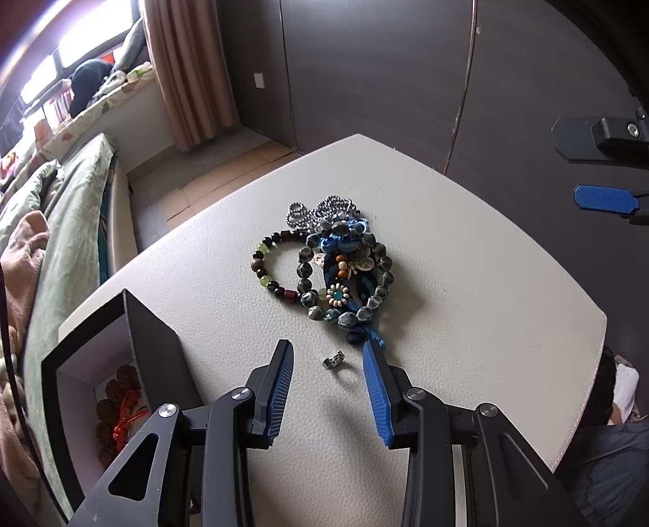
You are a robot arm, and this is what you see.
The point at (194, 187) or the black jewelry box near (121, 365): which one is nearer the camera?
It looks like the black jewelry box near (121, 365) is nearer.
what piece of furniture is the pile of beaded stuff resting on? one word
table
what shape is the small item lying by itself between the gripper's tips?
a small ring or band
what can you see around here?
a pile of beaded bracelets and a silver chain, a small silver ring, a dark open box with brown beads and a red cord, a white table, a bed and a curtain.
What's the range from the camera to the white table near (487, 292)? [m]
The camera is 0.152 metres from the white table near (487, 292).
How far into the scene is the point at (234, 151), counting from the camera? [m]
About 1.163 metres from the camera.
I need to know which is nearer the camera, the dark wall near (405, 81) or the point at (255, 266).
That would be the point at (255, 266).
